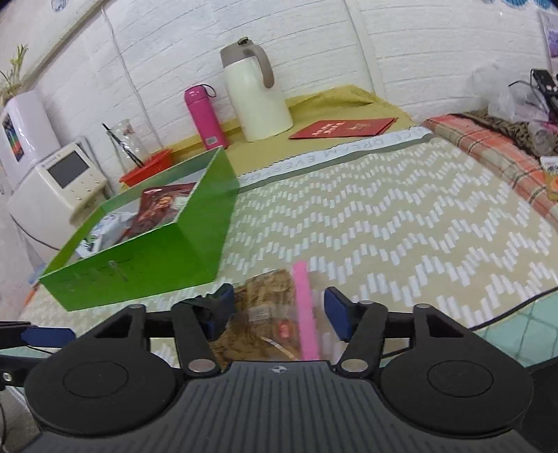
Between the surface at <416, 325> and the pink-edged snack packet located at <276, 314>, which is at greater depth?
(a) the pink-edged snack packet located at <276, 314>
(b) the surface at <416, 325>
a
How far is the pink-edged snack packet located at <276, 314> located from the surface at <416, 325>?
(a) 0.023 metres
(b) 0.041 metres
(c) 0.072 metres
c
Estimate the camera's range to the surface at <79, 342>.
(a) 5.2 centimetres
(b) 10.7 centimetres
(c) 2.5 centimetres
a
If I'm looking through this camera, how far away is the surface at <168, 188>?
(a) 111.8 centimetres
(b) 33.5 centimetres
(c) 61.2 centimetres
b
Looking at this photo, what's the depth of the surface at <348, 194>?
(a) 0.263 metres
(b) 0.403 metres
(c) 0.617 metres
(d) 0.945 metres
a
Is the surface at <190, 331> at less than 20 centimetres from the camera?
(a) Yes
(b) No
a
